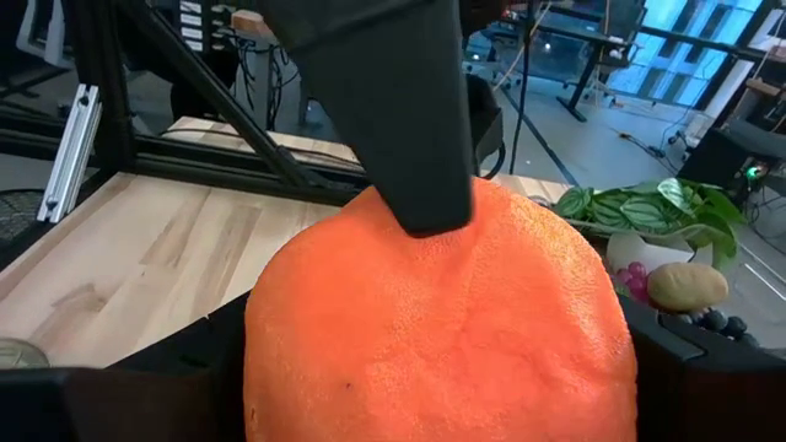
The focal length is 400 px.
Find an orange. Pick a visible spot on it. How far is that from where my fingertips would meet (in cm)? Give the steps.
Where the fingertips would meet: pixel (429, 286), depth ≈ 10.9 cm
Orange: pixel (446, 338), depth ≈ 6.2 cm
Forward = object depth - fingertip depth = 6.2 - 10.9 = -4.7 cm
Right of the fingertips ≈ -0.2 cm
Down from the fingertips ≈ 0.0 cm
Distance = sqrt(forward^2 + right^2 + down^2) = sqrt((-4.7)^2 + (-0.2)^2 + 0.0^2) = 4.7 cm
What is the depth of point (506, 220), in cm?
6.9
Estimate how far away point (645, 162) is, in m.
3.468
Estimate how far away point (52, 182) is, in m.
0.413
